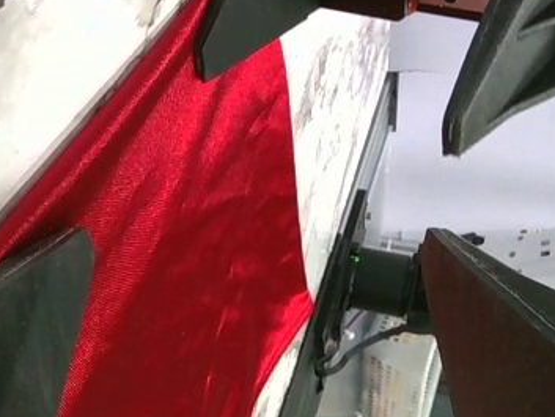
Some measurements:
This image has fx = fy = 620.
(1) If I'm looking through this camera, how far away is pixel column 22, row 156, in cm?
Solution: 13.2 centimeters
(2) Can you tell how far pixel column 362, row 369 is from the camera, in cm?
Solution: 97.9 centimeters
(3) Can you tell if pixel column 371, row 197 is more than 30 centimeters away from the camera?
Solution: Yes
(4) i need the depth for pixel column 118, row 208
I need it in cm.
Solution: 17.1 centimeters
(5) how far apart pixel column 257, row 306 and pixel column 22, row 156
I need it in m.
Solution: 0.207 meters
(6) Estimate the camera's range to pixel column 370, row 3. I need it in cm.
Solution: 24.1 centimeters
